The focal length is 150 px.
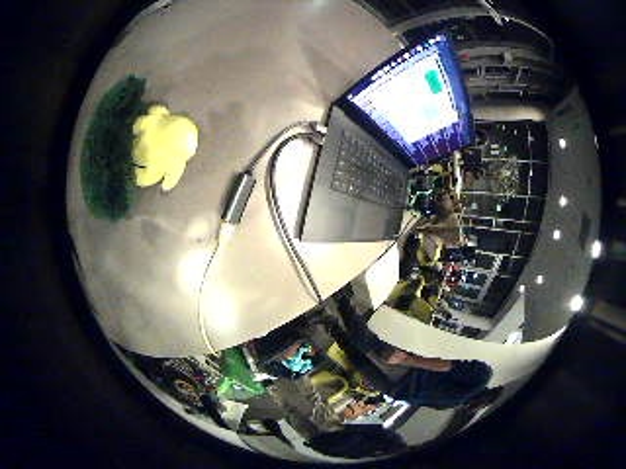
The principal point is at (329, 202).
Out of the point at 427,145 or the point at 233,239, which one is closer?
the point at 233,239

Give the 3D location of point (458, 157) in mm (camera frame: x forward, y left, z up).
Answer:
(1123, -1242, 380)

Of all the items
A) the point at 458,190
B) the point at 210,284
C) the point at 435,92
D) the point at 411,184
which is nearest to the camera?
the point at 210,284

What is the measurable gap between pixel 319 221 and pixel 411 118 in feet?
0.930

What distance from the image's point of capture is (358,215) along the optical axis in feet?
0.992

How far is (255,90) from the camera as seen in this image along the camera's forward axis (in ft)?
0.538

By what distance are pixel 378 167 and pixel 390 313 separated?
7.087ft

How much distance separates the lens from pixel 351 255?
32.1cm

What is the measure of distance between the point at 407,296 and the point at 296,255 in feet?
8.383

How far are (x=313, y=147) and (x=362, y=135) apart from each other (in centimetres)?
11.7

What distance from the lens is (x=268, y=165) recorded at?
0.634ft

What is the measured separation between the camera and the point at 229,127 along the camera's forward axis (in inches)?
5.99

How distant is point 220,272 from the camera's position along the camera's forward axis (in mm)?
151

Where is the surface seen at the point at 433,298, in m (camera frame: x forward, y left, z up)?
(2.576, -2.414, -2.451)

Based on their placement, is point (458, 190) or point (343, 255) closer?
point (343, 255)

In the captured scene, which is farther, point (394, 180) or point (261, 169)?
point (394, 180)

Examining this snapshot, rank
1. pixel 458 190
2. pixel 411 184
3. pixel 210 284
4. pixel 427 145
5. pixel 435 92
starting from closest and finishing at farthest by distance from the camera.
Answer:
pixel 210 284 → pixel 435 92 → pixel 427 145 → pixel 411 184 → pixel 458 190

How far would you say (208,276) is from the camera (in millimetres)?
135

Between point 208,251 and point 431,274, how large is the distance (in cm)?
365.1

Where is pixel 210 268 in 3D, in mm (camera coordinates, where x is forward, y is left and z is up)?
(138, 156, -93)

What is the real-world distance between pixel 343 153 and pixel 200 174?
22.2 cm

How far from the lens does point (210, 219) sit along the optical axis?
0.478ft

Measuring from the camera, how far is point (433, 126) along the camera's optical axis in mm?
279
